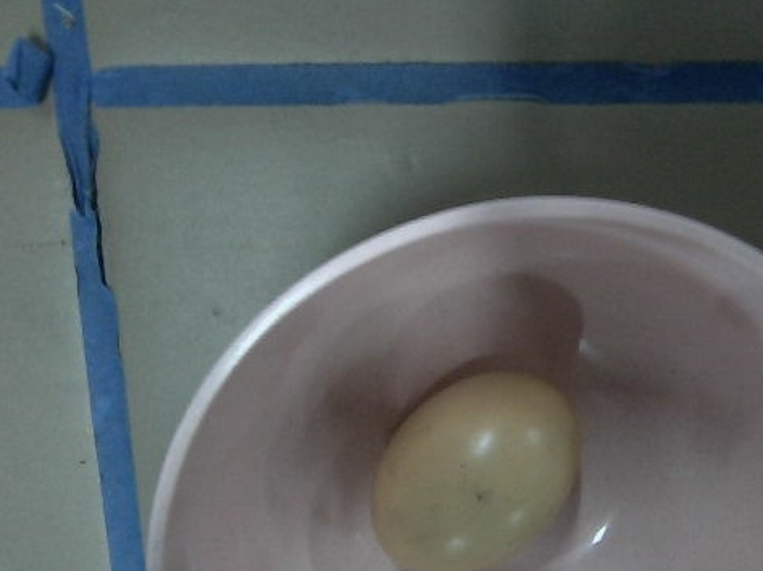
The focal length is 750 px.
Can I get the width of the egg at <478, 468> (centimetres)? 5.8 cm or so.
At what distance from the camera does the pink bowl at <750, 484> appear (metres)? Close to 0.181 m.
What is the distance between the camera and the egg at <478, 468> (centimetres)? I'd estimate 17.5 cm.
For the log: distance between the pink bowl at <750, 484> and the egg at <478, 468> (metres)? I get 0.067 m.
